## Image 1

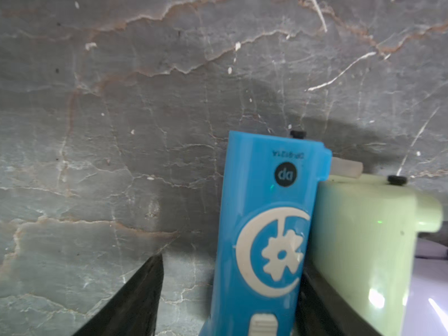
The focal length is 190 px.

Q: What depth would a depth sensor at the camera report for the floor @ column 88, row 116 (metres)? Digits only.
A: 0.086
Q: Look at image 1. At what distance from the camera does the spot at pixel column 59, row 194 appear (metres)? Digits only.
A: 0.094
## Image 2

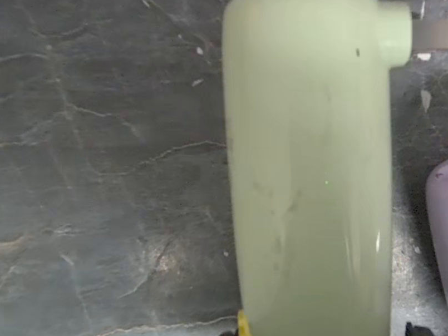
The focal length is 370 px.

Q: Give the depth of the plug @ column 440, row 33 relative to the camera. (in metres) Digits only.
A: 0.087
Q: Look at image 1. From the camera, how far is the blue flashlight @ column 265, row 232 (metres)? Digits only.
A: 0.062
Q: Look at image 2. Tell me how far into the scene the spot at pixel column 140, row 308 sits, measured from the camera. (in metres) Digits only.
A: 0.120
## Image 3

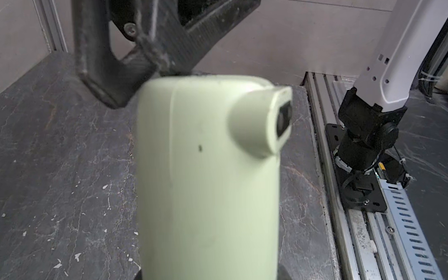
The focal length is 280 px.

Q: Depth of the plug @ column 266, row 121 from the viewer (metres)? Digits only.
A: 0.056
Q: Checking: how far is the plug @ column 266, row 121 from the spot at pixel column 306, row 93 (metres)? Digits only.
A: 0.694
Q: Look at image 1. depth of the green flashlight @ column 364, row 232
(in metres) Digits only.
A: 0.067
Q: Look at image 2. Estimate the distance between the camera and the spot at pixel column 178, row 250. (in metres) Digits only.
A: 0.114
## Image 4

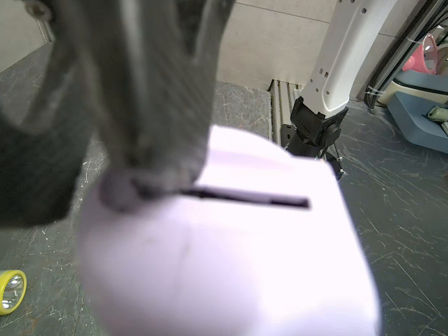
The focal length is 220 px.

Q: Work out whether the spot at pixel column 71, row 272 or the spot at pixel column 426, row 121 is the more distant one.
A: spot at pixel column 426, row 121
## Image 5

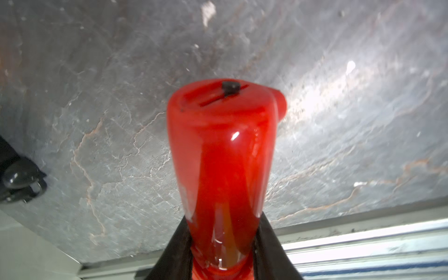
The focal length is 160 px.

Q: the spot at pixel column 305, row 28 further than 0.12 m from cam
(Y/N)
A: N
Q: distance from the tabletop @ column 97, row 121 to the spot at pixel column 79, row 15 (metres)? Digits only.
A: 0.077
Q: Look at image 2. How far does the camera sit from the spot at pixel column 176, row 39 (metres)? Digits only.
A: 0.099
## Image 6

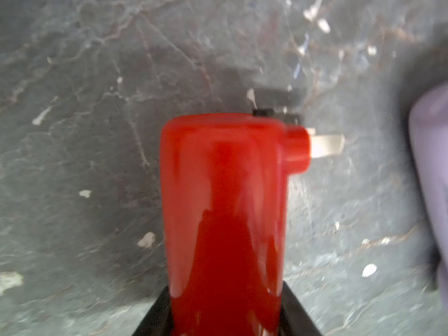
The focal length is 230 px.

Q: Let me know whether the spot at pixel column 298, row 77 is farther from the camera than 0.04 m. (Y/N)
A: Y
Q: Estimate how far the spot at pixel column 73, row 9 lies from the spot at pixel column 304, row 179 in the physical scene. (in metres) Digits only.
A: 0.092
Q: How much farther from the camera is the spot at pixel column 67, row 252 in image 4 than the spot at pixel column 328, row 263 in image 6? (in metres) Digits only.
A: 0.208
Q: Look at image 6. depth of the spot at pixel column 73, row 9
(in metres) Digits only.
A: 0.062
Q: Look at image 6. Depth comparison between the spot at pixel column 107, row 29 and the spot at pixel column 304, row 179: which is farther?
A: spot at pixel column 304, row 179
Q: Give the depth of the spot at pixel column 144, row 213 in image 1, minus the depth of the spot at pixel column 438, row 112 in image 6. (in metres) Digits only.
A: 0.023
